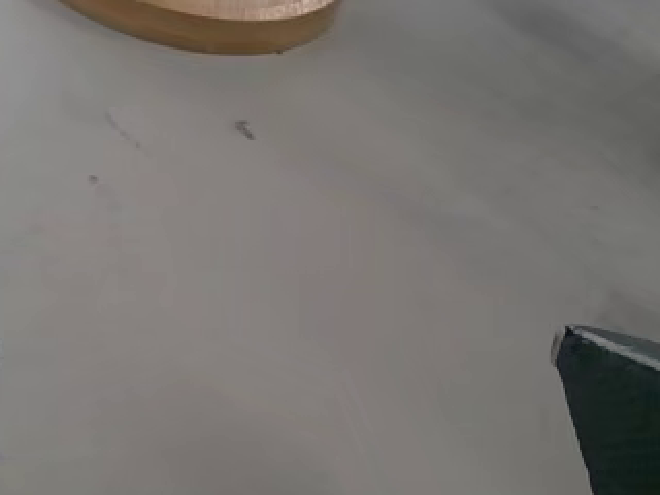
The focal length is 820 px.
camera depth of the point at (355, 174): 23.2 centimeters
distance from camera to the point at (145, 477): 13.5 centimeters
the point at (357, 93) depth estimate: 26.5 centimeters
